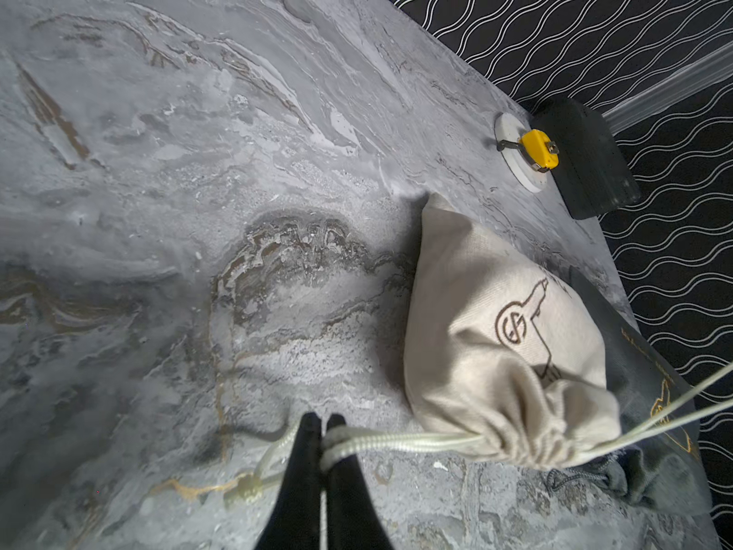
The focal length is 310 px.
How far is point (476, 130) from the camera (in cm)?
41.2
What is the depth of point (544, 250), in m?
0.42
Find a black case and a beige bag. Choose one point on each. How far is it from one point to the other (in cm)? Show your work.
Black case: at (597, 186), depth ≈ 49.5 cm
Beige bag: at (503, 350), depth ≈ 17.9 cm
Offset in the image plane ≈ 37.0 cm
Depth offset = 49.5 − 17.9 = 31.6 cm
Total distance = √(offset in the image plane² + depth offset²) = √(37.0² + 31.6²) = 48.7 cm
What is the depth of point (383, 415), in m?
0.19
